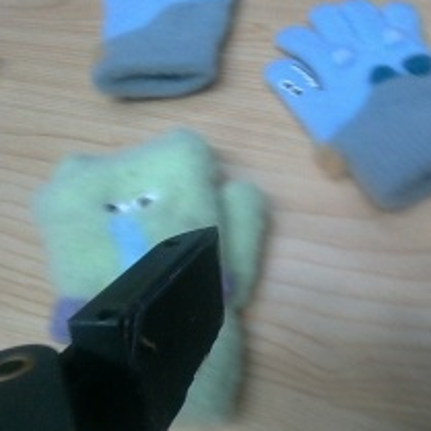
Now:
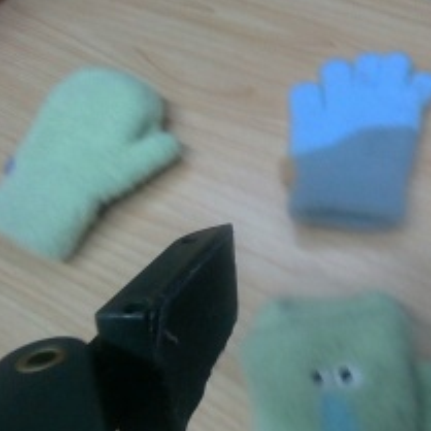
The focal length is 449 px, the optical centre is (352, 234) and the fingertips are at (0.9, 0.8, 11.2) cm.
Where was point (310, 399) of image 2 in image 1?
[103, 224]
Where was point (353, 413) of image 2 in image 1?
[148, 227]
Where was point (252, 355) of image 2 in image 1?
[42, 203]
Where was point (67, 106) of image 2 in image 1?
out of view
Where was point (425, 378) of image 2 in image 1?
[230, 197]
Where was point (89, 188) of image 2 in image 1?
out of view
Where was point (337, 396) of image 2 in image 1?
[132, 217]
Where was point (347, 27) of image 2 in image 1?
out of view
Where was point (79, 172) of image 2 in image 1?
out of view
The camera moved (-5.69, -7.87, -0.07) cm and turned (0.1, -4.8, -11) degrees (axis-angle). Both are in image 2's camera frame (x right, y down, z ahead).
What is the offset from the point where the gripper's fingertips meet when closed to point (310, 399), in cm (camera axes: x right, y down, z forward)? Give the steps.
Match in image 1: (103, 224)
Lens distortion: small
With the camera's turn undone = (103, 224) rotated by (-0.1, 4.8, 11) degrees = (156, 183)
Parallax in y = 183 - 399 = -216 px
Pixels from centre = 183 - 234 = -51 px
Depth = (focal length * move down - pixels from centre * move ahead) / parallax = (449 * (-7.87) - (-51) * (-0.07)) / (-216) = (-3533.63 - 3.57) / (-216) = -3537.2 / (-216) = 16.4 cm
Right of the camera = (x - centre x) * depth / focal length = (310 - 352) * 16.4 / 449 = -1.5 cm
Down from the camera = (y - centre y) * depth / focal length = (399 - 234) * 16.4 / 449 = 6.0 cm
Offset = (right, down, depth) - fingertips = (-1.5, 6.0, 16.4) - (0.9, 0.8, 11.2) = (-2.4, 5.2, 5.2) cm
If I closed now, would that point be between the fingertips? no
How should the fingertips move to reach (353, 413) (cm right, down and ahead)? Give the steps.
Match in image 1: (148, 227)
Lens distortion: small
With the camera's turn undone = (148, 227) rotated by (-0.1, 4.8, 11) degrees = (196, 194)
Parallax in y = 194 - 413 = -219 px
Pixels from centre = 194 - 234 = -40 px
Depth = (focal length * move down - pixels from centre * move ahead) / parallax = (449 * (-7.87) - (-40) * (-0.07)) / (-219) = (-3533.63 - 2.8) / (-219) = -3536.43 / (-219) = 16.1 cm
Right of the camera = (x - centre x) * depth / focal length = (353 - 352) * 16.1 / 449 = 0.0 cm
Down from the camera = (y - centre y) * depth / focal length = (413 - 234) * 16.1 / 449 = 6.4 cm
Offset = (right, down, depth) - fingertips = (0.0, 6.4, 16.1) - (0.9, 0.8, 11.2) = (-0.9, 5.6, 4.9) cm
If I closed now, would that point be between the fingertips? no
